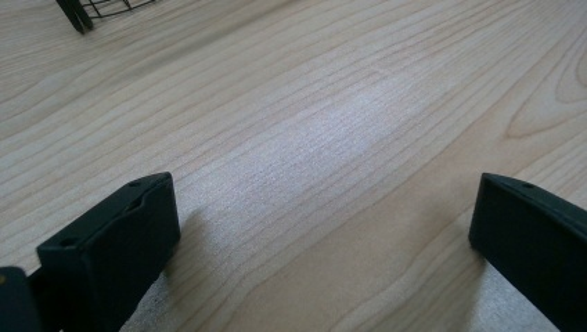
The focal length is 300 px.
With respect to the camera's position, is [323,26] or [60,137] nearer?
[60,137]

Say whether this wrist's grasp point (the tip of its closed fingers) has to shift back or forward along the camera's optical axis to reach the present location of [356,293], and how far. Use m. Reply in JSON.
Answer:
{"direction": "back", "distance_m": 0.022}

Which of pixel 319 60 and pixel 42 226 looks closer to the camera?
pixel 42 226

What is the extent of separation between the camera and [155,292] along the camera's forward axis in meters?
0.09

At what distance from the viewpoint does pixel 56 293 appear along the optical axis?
55 millimetres

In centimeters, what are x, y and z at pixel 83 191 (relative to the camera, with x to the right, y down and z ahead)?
(-7.3, 0.9, 10.4)

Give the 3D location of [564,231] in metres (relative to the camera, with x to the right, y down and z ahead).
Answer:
(0.055, 0.014, 0.061)

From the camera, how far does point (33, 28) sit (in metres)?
0.14

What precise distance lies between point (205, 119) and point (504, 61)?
136 mm

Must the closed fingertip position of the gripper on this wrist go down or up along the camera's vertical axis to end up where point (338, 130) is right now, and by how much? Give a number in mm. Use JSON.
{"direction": "up", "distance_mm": 20}

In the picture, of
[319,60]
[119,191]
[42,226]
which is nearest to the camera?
[119,191]

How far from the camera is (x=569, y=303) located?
61mm

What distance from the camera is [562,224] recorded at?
0.200 feet

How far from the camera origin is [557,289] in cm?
6.3

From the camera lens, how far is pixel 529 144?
0.381ft

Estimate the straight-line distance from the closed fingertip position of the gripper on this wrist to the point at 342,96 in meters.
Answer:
0.04

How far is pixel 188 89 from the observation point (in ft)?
0.41

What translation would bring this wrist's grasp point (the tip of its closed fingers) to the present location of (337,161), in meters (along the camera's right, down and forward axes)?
(0.006, -0.008, -0.001)

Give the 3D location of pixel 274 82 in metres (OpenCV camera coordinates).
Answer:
(-0.007, -0.035, 0.127)

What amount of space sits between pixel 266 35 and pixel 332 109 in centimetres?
5.1

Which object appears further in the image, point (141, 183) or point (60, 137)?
point (60, 137)

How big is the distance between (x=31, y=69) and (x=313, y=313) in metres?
0.15

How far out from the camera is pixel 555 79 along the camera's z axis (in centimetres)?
13.2

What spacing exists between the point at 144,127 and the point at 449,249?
0.12m

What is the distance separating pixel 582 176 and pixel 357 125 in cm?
8.4

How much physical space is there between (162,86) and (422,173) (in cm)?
11.0

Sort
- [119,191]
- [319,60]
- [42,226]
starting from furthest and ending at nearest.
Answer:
[319,60]
[42,226]
[119,191]
